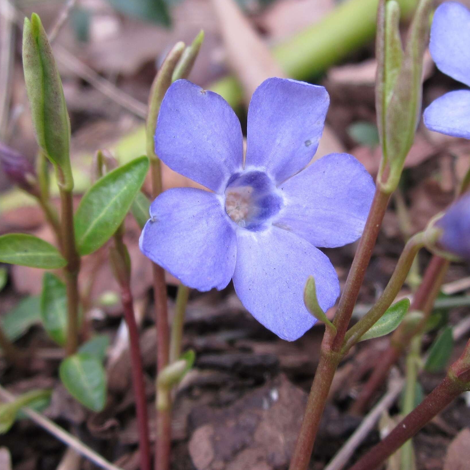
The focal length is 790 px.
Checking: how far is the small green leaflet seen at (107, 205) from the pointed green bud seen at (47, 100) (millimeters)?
14
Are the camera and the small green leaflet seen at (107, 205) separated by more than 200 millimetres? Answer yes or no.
No.
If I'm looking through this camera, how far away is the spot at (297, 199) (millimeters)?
88
